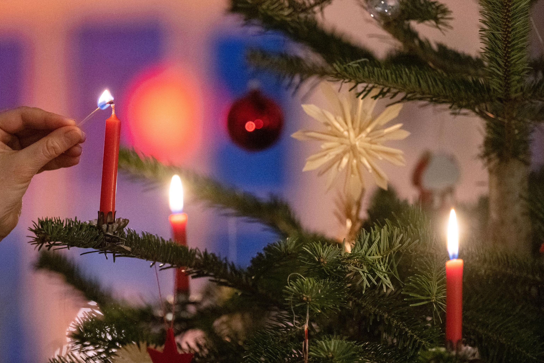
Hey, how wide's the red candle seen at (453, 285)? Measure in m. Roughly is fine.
It measures about 0.01 m.

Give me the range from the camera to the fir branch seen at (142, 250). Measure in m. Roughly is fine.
Looks like 0.57 m.

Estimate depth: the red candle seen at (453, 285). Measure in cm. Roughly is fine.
I'd estimate 49 cm.

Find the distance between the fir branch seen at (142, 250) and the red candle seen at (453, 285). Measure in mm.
It comes to 265 mm.

